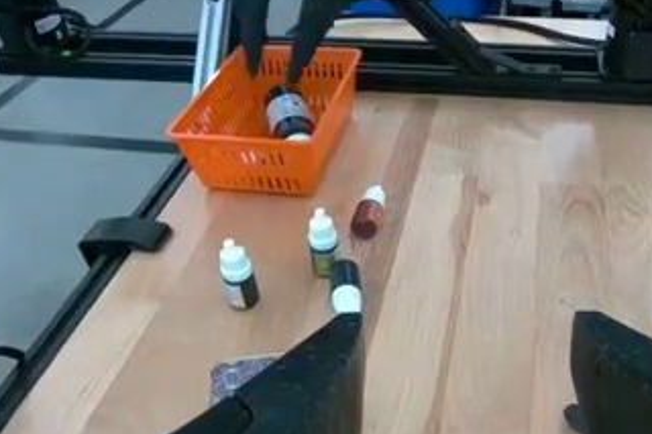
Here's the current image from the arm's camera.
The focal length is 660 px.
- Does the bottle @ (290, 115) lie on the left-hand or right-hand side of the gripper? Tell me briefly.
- The bottle @ (290, 115) is positioned to the gripper's left.
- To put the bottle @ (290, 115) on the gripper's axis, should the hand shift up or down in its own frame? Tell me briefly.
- Shift down.
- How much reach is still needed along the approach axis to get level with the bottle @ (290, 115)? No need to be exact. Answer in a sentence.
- Ignoring sideways offset, the bottle @ (290, 115) is ahead of the fingertips along the tool axis by 43 cm.
